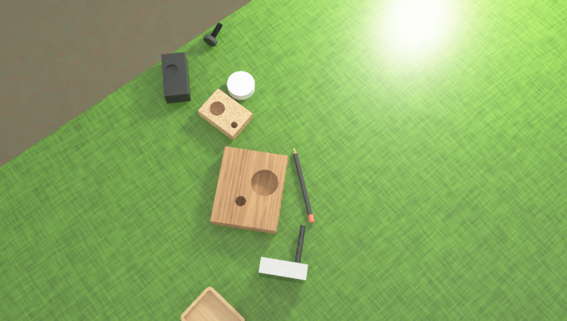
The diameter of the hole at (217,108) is 1 inch.
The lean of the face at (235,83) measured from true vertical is 90 degrees.
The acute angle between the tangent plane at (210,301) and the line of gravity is 90 degrees.
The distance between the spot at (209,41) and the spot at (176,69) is 3 inches.
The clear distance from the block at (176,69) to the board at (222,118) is 1 inch.
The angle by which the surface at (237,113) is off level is 0 degrees.
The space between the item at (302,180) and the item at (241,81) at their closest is 5 inches.
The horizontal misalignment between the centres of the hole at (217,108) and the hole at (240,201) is 6 inches.
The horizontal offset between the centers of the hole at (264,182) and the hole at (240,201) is 2 inches.
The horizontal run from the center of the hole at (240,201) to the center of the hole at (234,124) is 5 inches.
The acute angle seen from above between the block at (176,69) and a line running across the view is 82 degrees.
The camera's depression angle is 71 degrees.
